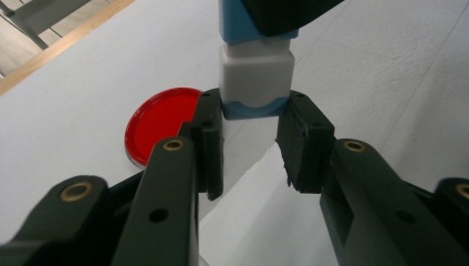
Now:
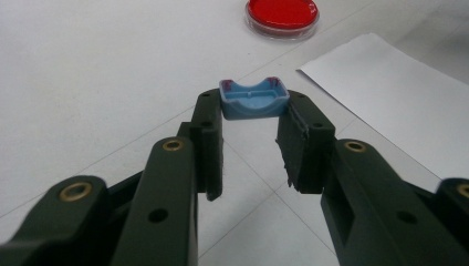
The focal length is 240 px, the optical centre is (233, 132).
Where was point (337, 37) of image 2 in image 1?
[250, 146]
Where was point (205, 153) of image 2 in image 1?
on the gripper
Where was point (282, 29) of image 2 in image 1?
hidden
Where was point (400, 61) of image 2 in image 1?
hidden
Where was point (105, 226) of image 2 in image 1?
on the gripper
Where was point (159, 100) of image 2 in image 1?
out of view
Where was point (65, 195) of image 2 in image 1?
on the gripper
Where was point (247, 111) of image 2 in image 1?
moved
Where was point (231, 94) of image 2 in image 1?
moved
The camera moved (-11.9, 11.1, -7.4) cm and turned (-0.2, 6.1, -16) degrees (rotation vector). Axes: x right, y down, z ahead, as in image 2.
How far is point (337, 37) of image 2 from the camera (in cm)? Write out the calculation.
Same point in image 1: (250, 146)
Lens distortion: small
Corrected for the turn = (250, 146) rotated by (0.2, -6.1, 16) degrees = (220, 146)
Parallax in x = 220 - 337 = -117 px
Pixels from centre = 220 - 233 = -13 px
Depth = (focal length · move right - pixels from centre · move ahead) / parallax = (240 · (-11.9) - (-13) · (-7.4)) / (-117) = (-2856 - 96.2) / (-117) = -2952.2 / (-117) = 25.2 cm
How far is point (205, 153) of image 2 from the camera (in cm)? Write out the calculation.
Same point in image 1: it moves with the camera, so can't triangulate
Depth ≈ 8.4 cm
